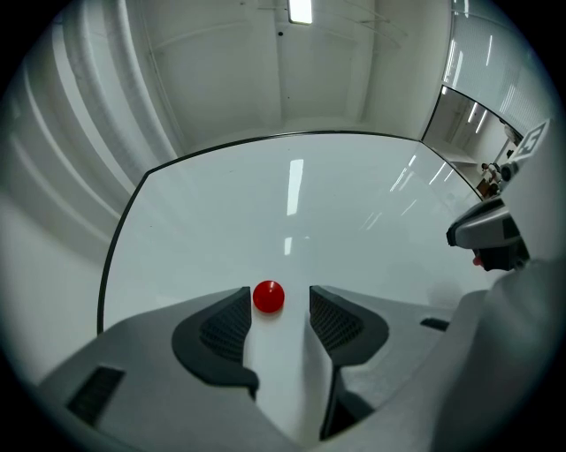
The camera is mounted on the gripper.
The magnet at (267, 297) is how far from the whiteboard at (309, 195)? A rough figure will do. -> Approximately 6 in
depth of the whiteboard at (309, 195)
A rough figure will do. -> Approximately 8 in
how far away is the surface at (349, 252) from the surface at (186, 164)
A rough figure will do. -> Approximately 16 in
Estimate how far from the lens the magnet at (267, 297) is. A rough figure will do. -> Approximately 4 in
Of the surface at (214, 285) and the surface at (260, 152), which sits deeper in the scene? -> The surface at (260, 152)
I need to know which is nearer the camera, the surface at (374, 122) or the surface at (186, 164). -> The surface at (186, 164)
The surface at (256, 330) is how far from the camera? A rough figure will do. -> Approximately 4 in
